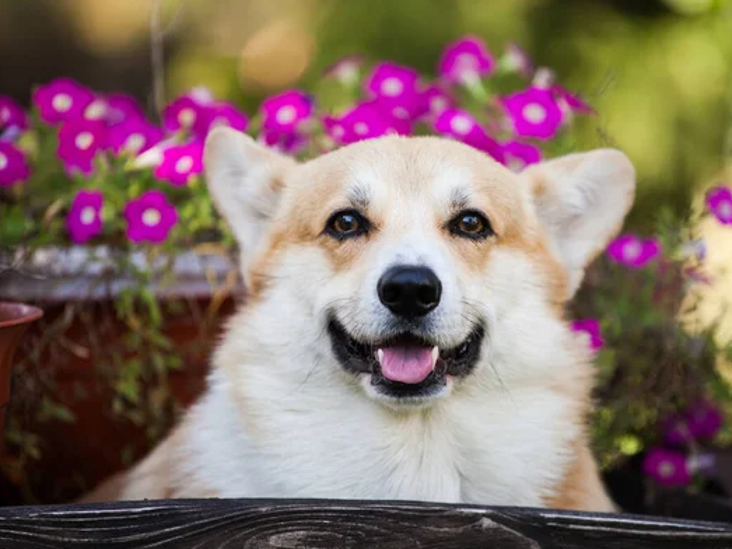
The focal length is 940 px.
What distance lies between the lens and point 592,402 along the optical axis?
8.42ft

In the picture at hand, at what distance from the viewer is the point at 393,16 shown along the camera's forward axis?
228 inches

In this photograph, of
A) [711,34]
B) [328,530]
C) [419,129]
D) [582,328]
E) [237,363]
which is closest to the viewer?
[328,530]

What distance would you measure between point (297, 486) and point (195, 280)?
110cm

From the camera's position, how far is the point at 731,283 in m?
5.24

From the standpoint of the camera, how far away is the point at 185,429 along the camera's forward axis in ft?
8.01

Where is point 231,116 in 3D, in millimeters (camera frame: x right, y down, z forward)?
(-462, -542, 3236)

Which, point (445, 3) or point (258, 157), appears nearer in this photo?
point (258, 157)

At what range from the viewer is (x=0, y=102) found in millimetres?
3041

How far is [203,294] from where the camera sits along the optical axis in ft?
10.2

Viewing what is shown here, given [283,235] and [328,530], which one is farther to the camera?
[283,235]

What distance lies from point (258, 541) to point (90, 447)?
1.56 meters

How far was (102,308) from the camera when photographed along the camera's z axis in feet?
9.87

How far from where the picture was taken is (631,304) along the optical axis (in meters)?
3.22

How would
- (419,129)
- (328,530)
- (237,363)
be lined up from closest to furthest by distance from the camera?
(328,530) < (237,363) < (419,129)

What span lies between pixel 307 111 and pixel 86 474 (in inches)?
54.6

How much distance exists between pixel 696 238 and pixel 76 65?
15.7 feet

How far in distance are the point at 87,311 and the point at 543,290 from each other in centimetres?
144

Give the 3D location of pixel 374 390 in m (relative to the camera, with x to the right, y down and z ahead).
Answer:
(0.02, 0.26, 2.15)

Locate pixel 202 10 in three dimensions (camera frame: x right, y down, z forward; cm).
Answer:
(-109, -176, 628)

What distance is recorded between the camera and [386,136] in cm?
253

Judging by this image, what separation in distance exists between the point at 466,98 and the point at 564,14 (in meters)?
2.53
